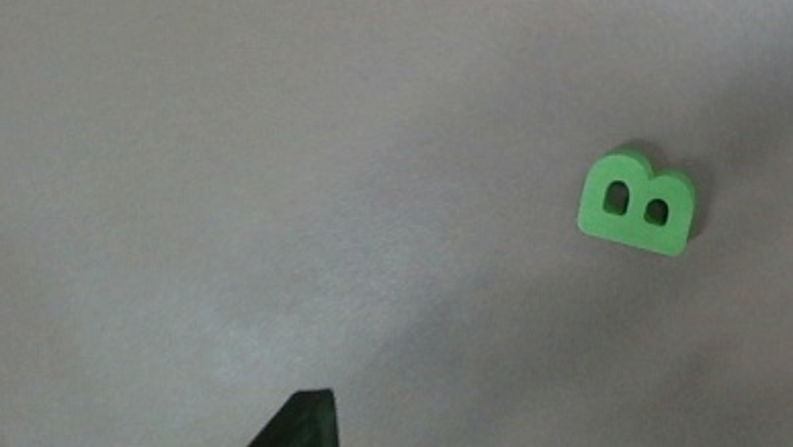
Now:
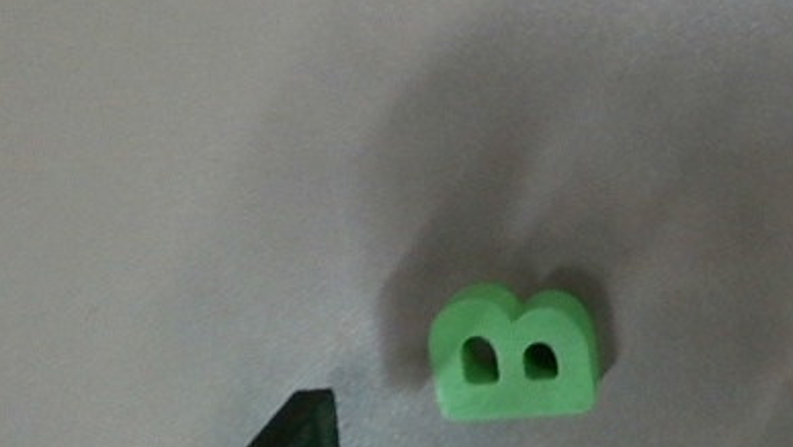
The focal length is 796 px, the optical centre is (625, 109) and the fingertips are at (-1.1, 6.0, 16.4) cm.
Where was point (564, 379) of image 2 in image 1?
[668, 228]
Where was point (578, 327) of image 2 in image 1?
[689, 198]
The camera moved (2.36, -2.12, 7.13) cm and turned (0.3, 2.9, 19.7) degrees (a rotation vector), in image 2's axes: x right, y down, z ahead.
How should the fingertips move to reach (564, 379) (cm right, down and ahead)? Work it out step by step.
Same point in image 1: (668, 228)
Lens distortion: small
Without the rotation = (668, 228) rotated by (-0.3, -2.9, -19.7) degrees = (667, 217)
Shift in y = 217 - 379 = -162 px
Pixels from centre = 217 - 109 = 108 px
Depth = (focal length * move down - pixels from centre * move ahead) / shift = (796 * (-2.12) - 108 * 7.13) / (-162) = (-1687.52 - 770.04) / (-162) = -2457.56 / (-162) = 15.2 cm
Right of the camera = (x - centre x) * depth / focal length = (564 - 625) * 15.2 / 796 = -1.2 cm
Down from the camera = (y - centre y) * depth / focal length = (379 - 109) * 15.2 / 796 = 5.2 cm
From the fingertips = (right, down, depth) - fingertips = (-1.2, 5.2, 15.2) - (-1.1, 6.0, 16.4) = (-0.1, -0.8, -1.2) cm
Between the fingers? yes
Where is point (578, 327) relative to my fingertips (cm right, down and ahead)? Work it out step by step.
Same point in image 1: (689, 198)
Lens distortion: small
Without the rotation = (689, 198) rotated by (-0.3, -2.9, -19.7) degrees = (676, 182)
Shift in y = 182 - 327 = -145 px
Pixels from centre = 182 - 109 = 73 px
Depth = (focal length * move down - pixels from centre * move ahead) / shift = (796 * (-2.12) - 73 * 7.13) / (-145) = (-1687.52 - 520.49) / (-145) = -2208.01 / (-145) = 15.2 cm
Right of the camera = (x - centre x) * depth / focal length = (578 - 625) * 15.2 / 796 = -0.9 cm
Down from the camera = (y - centre y) * depth / focal length = (327 - 109) * 15.2 / 796 = 4.2 cm
From the fingertips = (right, down, depth) - fingertips = (-0.9, 4.2, 15.2) - (-1.1, 6.0, 16.4) = (0.2, -1.8, -1.2) cm
Between the fingers? no
